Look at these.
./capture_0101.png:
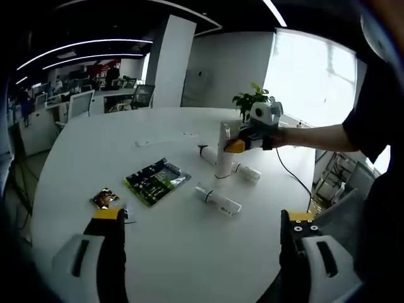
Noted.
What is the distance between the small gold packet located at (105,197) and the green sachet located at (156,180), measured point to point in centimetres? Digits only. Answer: 14.9
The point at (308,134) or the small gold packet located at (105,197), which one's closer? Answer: small gold packet located at (105,197)
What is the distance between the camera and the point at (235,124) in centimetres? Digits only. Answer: 28.8
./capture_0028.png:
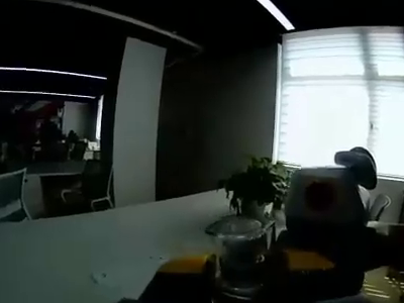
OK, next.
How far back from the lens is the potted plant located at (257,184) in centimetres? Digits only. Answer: 107.8
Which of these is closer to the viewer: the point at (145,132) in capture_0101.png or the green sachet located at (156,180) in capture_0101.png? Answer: green sachet located at (156,180) in capture_0101.png
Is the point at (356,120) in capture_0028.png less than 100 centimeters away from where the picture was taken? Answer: Nope.
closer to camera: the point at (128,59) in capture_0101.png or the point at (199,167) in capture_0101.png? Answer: point at (199,167) in capture_0101.png
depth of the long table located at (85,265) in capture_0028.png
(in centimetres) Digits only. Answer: 58.5
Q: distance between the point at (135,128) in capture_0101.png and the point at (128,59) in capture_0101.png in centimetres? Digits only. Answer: 572.8
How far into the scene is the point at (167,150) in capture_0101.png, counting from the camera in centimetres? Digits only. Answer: 48.2
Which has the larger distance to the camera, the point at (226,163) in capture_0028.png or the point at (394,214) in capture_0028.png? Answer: point at (226,163) in capture_0028.png
